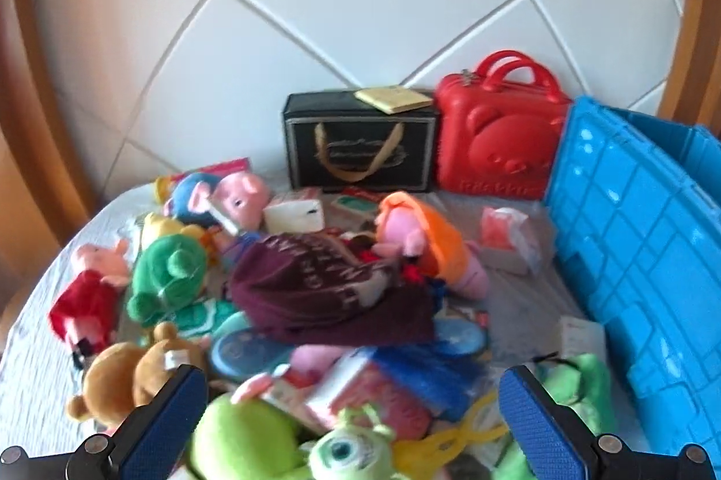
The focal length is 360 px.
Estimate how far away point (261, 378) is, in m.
0.311
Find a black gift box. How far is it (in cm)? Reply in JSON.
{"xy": [361, 142], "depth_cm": 61.3}
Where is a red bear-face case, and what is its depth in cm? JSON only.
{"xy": [499, 136], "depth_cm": 56.5}
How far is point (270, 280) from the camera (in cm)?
31.8
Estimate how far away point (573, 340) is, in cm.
42.2
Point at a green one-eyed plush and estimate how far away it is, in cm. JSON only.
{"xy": [304, 470], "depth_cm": 27.6}
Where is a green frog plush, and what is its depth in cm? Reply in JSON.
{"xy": [171, 274], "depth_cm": 42.3}
